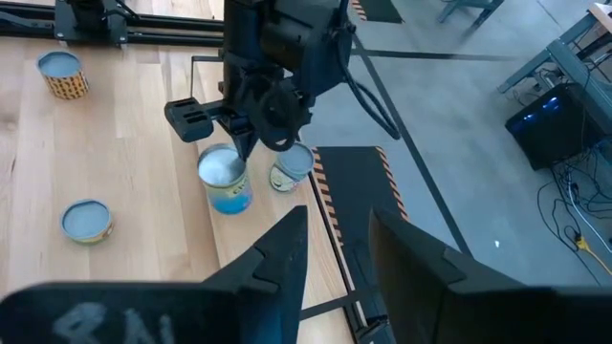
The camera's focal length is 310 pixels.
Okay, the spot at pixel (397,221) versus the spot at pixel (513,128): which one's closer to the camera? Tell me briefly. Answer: Going with the spot at pixel (397,221).
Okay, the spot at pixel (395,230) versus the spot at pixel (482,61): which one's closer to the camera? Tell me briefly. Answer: Going with the spot at pixel (395,230).
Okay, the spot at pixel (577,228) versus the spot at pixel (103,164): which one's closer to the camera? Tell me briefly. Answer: Going with the spot at pixel (103,164).
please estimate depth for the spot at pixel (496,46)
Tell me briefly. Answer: It's 330cm away.
